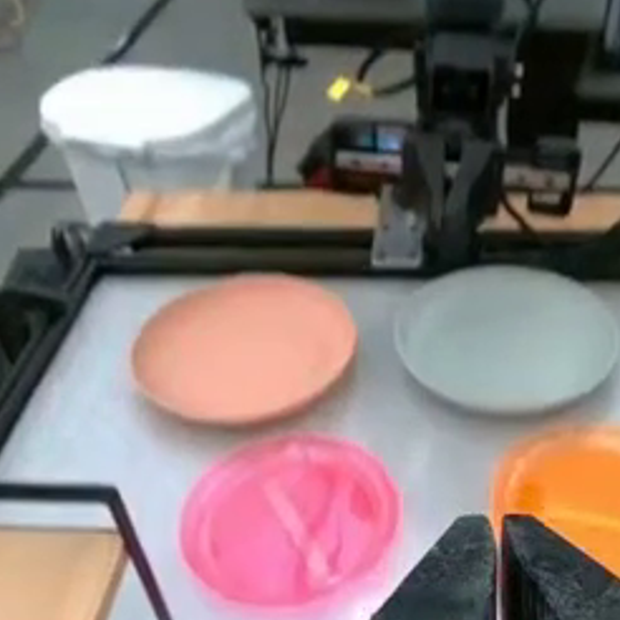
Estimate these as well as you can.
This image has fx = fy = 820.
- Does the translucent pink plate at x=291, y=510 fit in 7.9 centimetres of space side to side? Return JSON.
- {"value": false}
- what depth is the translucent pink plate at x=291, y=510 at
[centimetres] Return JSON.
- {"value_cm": 60.6}
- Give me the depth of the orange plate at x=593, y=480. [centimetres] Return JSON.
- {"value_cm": 62.3}
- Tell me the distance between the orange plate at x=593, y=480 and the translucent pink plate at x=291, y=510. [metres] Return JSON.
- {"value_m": 0.229}
